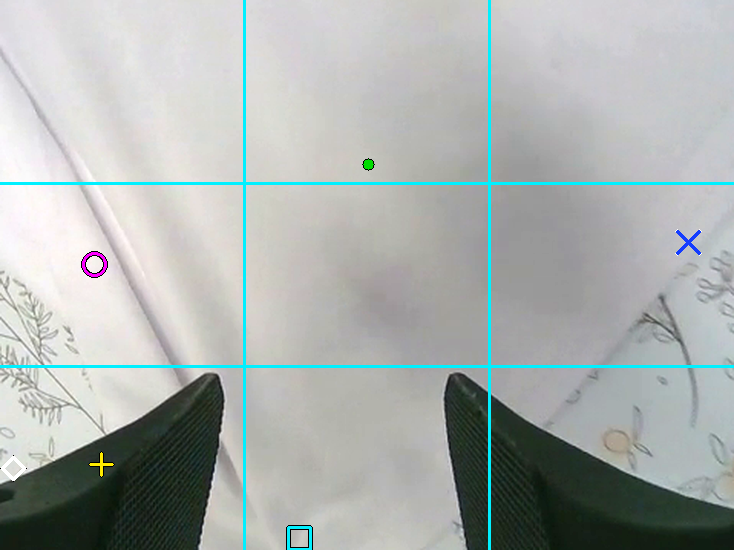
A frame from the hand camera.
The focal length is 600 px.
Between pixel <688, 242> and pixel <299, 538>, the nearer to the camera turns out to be pixel <688, 242>.
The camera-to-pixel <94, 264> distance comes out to 23.8 cm.
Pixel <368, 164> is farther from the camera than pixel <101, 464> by 12.1 cm.
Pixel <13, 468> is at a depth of 26.6 cm.
